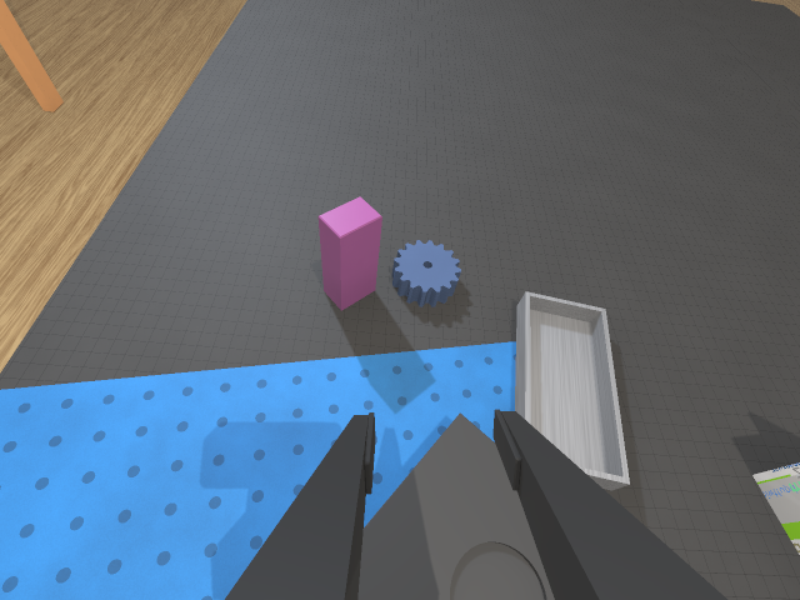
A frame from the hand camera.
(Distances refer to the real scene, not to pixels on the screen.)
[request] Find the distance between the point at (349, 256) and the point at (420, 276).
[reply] ~68 millimetres.
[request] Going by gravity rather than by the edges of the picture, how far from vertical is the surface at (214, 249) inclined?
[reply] ~90 deg.
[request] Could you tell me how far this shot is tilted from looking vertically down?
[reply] ~36 deg.
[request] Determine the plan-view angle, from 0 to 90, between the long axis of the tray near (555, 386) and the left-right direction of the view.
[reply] ~79 deg.
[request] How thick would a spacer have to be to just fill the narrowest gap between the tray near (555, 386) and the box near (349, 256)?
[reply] ~115 millimetres.
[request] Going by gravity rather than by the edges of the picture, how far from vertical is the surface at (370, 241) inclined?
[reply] ~0 deg.
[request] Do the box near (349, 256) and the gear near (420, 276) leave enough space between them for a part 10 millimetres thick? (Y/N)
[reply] Y.
